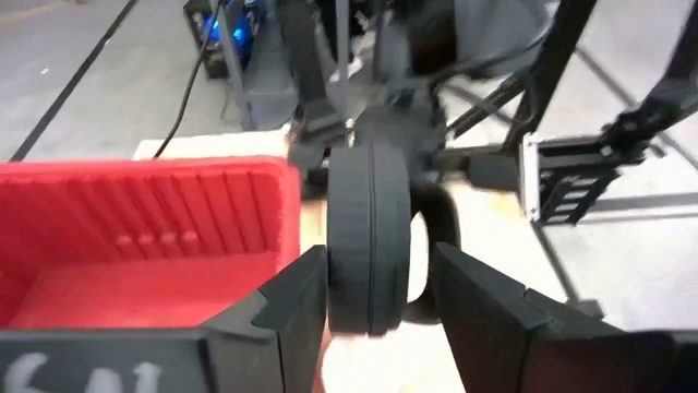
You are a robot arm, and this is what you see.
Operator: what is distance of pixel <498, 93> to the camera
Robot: 56 cm
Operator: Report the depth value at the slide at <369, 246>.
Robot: 10 cm
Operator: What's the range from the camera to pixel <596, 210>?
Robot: 171 cm
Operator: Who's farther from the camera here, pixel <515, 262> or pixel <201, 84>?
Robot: pixel <201, 84>
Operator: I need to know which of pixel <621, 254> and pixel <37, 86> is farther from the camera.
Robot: pixel <37, 86>
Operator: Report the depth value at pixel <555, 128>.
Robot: 213 cm
